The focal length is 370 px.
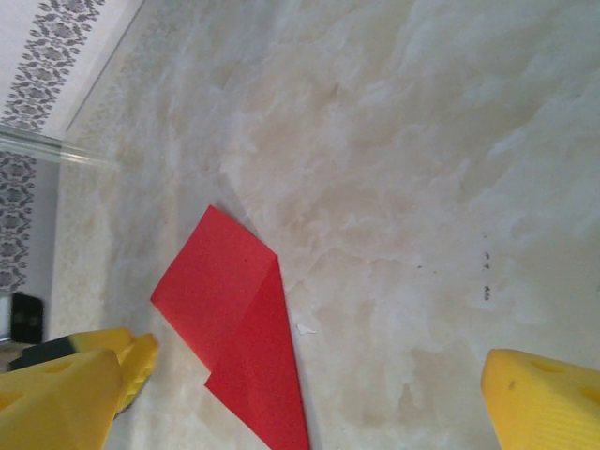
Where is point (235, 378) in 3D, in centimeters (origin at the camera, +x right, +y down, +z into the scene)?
(-4.5, 10.4, 25.6)

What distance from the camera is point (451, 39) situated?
0.186 meters

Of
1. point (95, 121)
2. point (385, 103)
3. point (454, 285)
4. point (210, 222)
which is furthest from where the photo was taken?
point (95, 121)

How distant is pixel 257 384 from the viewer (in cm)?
24.5

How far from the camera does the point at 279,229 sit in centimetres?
26.0

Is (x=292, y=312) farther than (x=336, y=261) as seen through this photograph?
Yes

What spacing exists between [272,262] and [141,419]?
25.3 cm

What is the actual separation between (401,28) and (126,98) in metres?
0.459

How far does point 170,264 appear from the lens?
1.219 feet

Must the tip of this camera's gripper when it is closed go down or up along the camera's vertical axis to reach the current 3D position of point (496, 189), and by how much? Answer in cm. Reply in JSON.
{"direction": "up", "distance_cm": 5.3}

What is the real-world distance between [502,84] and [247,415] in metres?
0.242

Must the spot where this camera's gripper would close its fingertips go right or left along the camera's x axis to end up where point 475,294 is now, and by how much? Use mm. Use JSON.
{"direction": "right", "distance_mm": 77}

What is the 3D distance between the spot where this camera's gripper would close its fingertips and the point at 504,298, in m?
0.106

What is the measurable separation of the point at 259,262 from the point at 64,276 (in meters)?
0.559

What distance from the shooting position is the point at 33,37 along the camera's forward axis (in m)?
0.591

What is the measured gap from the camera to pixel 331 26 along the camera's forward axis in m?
0.249

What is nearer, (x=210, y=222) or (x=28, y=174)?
(x=210, y=222)

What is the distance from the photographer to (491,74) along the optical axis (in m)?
0.170

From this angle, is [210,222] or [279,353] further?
[210,222]

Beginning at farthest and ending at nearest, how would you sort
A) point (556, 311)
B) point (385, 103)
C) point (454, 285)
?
point (385, 103), point (454, 285), point (556, 311)

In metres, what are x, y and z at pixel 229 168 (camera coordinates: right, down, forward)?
(-0.061, -0.052, 0.316)

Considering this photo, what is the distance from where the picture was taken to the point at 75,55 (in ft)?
2.069

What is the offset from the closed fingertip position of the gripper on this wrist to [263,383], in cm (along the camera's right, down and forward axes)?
(-2.5, 6.7, 14.9)

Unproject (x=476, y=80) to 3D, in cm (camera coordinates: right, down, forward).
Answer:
(8.4, -7.1, 17.4)

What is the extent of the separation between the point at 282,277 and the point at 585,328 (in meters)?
0.166

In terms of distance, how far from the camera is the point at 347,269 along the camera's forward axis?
215 mm

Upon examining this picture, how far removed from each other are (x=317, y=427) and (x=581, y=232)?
0.558 ft
